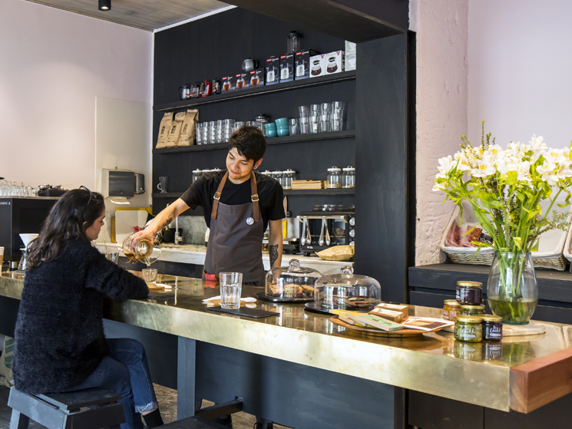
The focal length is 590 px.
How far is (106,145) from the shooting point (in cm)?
594

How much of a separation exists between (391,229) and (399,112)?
645 mm

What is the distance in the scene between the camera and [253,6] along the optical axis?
8.95 ft

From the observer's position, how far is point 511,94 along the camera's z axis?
360cm

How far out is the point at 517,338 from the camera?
1689mm

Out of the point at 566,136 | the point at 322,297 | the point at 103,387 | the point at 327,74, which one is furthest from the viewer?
the point at 327,74

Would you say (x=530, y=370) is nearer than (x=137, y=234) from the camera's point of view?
Yes

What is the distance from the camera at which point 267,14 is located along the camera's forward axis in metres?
2.82

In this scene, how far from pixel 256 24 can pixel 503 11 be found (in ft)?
7.85

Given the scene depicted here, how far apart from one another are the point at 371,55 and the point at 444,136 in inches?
25.6

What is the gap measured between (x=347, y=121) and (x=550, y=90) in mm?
1607

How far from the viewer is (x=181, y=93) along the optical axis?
5954 millimetres

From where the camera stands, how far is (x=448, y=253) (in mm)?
3416

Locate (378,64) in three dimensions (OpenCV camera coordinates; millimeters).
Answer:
(520, -850, 3314)

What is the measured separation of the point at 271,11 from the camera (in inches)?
109

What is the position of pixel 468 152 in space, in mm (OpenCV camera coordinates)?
(584, -199, 1878)

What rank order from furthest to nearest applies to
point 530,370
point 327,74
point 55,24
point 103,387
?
1. point 55,24
2. point 327,74
3. point 103,387
4. point 530,370

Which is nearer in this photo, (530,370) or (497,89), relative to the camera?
(530,370)

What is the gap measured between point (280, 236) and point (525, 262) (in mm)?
1658

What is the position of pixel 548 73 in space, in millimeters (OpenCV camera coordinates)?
(1550, -834, 3462)

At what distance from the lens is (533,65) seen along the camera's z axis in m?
3.52

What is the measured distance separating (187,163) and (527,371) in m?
5.08

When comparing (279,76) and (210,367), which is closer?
(210,367)
